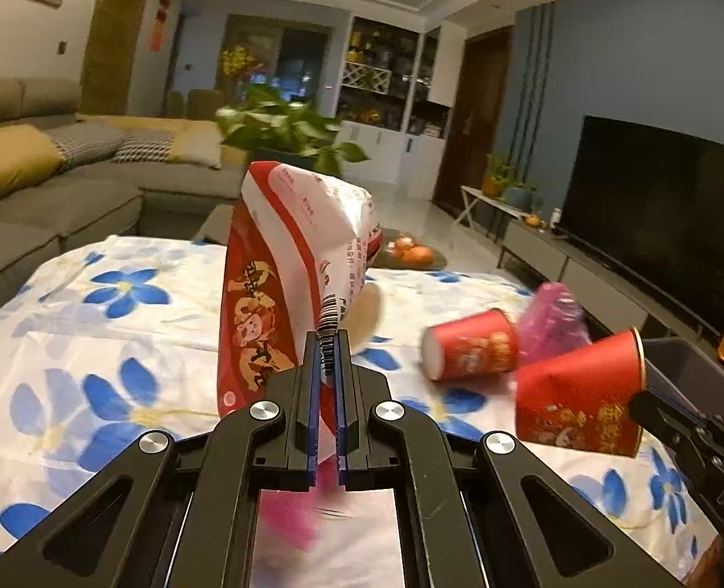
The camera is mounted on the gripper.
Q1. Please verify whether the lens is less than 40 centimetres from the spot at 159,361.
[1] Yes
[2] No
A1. 1

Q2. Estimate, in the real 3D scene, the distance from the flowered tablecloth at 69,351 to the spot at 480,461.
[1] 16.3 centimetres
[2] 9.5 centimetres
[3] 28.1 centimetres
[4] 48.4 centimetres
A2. 3

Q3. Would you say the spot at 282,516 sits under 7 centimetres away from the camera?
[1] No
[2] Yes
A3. 1

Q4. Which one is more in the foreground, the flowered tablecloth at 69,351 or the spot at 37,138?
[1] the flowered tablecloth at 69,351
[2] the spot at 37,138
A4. 1

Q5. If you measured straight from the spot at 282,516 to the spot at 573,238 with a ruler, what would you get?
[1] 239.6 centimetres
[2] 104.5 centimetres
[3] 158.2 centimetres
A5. 1

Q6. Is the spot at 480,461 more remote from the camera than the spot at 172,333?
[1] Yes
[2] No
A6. 2

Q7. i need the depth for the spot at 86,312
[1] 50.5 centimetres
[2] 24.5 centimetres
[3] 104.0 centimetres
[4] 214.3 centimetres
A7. 2

